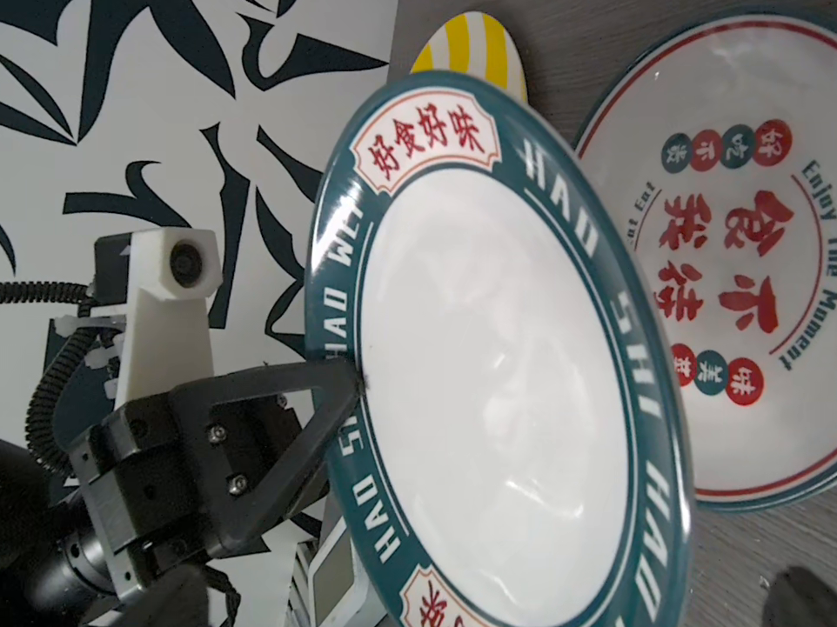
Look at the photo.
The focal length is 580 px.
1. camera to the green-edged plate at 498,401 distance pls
184 mm
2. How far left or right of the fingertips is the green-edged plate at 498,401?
Left 6 mm
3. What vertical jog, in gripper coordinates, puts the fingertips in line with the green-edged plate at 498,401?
Down 31 mm
